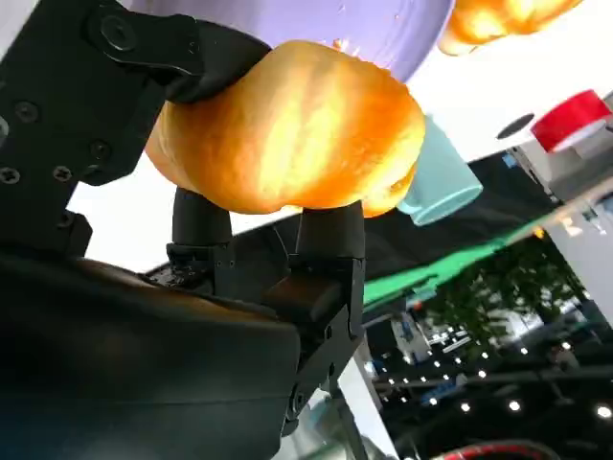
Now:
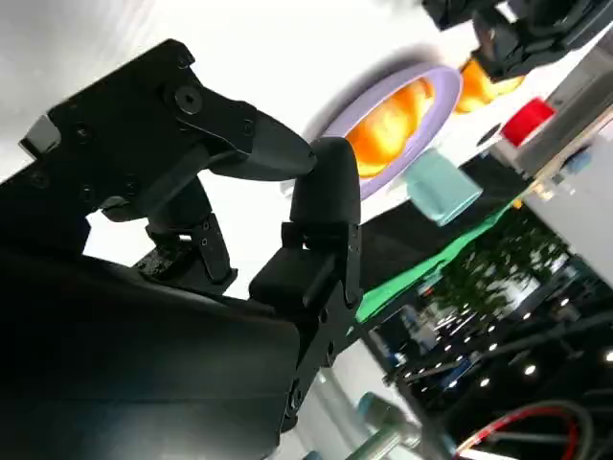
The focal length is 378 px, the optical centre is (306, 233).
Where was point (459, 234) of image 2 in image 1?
[457, 248]
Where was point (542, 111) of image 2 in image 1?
[593, 109]
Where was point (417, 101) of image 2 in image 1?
out of view
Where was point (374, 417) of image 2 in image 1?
[326, 427]
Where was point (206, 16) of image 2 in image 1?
out of view
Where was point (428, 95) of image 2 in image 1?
out of view
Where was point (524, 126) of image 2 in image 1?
[564, 126]
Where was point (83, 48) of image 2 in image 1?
out of view
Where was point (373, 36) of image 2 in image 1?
out of view
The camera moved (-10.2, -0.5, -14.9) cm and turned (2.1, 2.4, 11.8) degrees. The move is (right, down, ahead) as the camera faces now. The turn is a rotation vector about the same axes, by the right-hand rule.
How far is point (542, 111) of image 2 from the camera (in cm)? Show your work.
Same point in image 1: (593, 109)
Lens distortion: small
Corrected for the turn = (593, 109) rotated by (-2.1, -2.4, -11.8) degrees = (537, 75)
Shift in y = 75 - 111 = -36 px
Pixels from centre = 75 - 233 = -158 px
Depth = (focal length * move down - pixels from centre * move ahead) / shift = (378 * (-0.5) - (-158) * (-14.9)) / (-36) = (-189 - 2354.2) / (-36) = -2543.2 / (-36) = 70.6 cm
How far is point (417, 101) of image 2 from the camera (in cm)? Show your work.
Same point in image 1: out of view, so can't triangulate
Depth ≈ 30.7 cm
